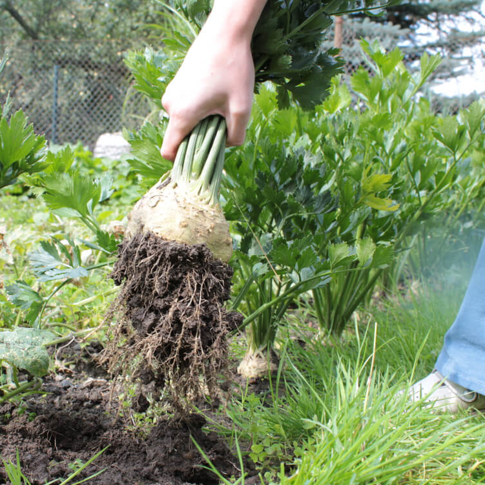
* **the celery root in ground at (178, 276) grip opening:** 0.11m.
* **the white sneaker at (446, 395) camera range:** 0.78m.
